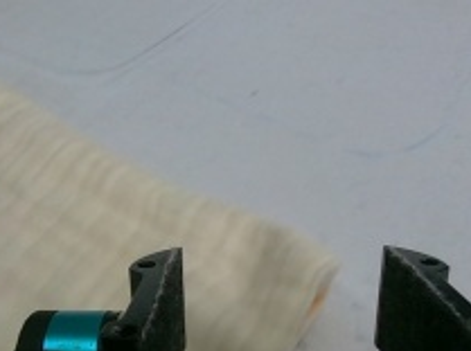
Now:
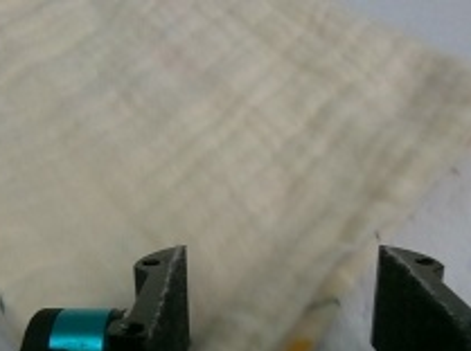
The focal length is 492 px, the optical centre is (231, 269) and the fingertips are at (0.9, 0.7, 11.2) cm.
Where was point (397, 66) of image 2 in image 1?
[234, 244]
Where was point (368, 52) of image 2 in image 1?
[204, 236]
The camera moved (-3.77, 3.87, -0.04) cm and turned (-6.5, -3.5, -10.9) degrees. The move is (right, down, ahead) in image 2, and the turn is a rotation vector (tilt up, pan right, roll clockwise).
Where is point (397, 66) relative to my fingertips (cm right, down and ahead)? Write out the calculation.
Same point in image 1: (234, 244)
Lens distortion: small
Corrected for the turn = (234, 244) rotated by (6.5, 3.5, 10.9) degrees = (274, 192)
Disparity in y = 192 − 66 = 126 px
Pixels from centre = 192 − 269 = -77 px
Depth = (focal length × move down − pixels from centre × move ahead) / disparity = (492 × 3.87 − (-77) × (-0.04)) / 126 = (1904.04 − 3.08) / 126 = 1900.96 / 126 = 15.1 cm
Right of the camera = (x − centre x) × depth / focal length = (397 − 231) × 15.1 / 492 = 5.1 cm
Down from the camera = (y − centre y) × depth / focal length = (66 − 269) × 15.1 / 492 = -6.2 cm
Offset = (right, down, depth) − fingertips = (5.1, -6.2, 15.1) − (0.9, 0.7, 11.2) = (4.2, -6.9, 3.9) cm
Would the fingertips close on that exact spot? no
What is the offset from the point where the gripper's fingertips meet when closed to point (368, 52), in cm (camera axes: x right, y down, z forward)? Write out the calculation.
Same point in image 1: (204, 236)
Lens distortion: small
Corrected for the turn = (204, 236) rotated by (6.5, 3.5, 10.9) degrees = (246, 178)
Disparity in y = 178 − 52 = 126 px
Pixels from centre = 178 − 269 = -91 px
Depth = (focal length × move down − pixels from centre × move ahead) / disparity = (492 × 3.87 − (-91) × (-0.04)) / 126 = (1904.04 − 3.64) / 126 = 1900.4 / 126 = 15.1 cm
Right of the camera = (x − centre x) × depth / focal length = (368 − 231) × 15.1 / 492 = 4.2 cm
Down from the camera = (y − centre y) × depth / focal length = (52 − 269) × 15.1 / 492 = -6.7 cm
Offset = (right, down, depth) − fingertips = (4.2, -6.7, 15.1) − (0.9, 0.7, 11.2) = (3.3, -7.4, 3.9) cm
Would the fingertips close on that exact spot? no
